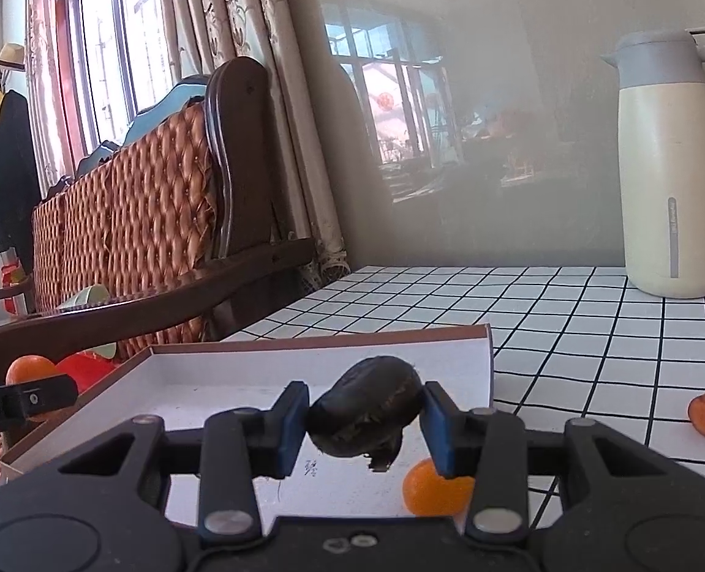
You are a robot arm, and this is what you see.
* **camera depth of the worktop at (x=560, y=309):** 43 cm
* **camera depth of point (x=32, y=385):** 17 cm
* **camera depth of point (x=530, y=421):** 27 cm
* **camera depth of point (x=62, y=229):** 133 cm
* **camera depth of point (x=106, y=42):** 160 cm
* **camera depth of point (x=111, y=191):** 99 cm
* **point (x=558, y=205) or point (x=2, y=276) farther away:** point (x=2, y=276)
